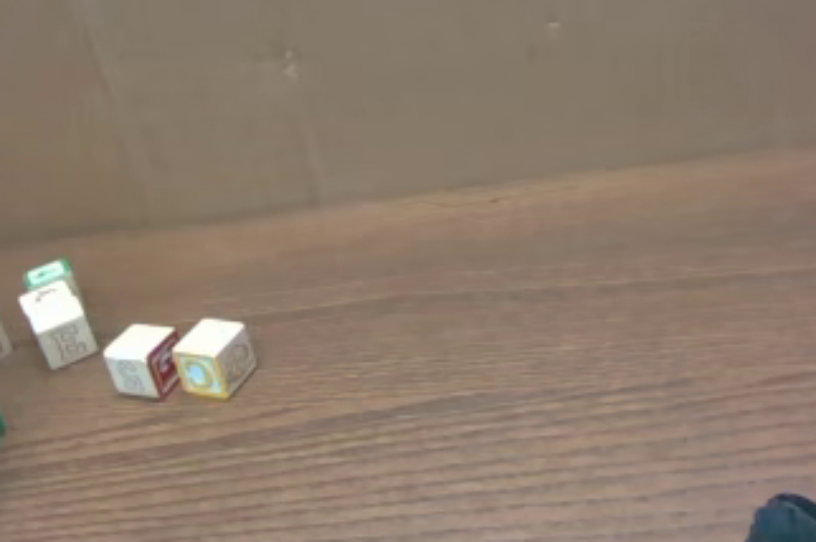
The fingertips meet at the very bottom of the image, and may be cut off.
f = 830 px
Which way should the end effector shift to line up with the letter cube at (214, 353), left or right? Left.
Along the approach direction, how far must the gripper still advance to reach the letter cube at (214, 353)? 29.5 cm.
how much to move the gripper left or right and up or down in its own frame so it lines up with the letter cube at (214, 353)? Left by 7.6 cm; down by 16.6 cm.
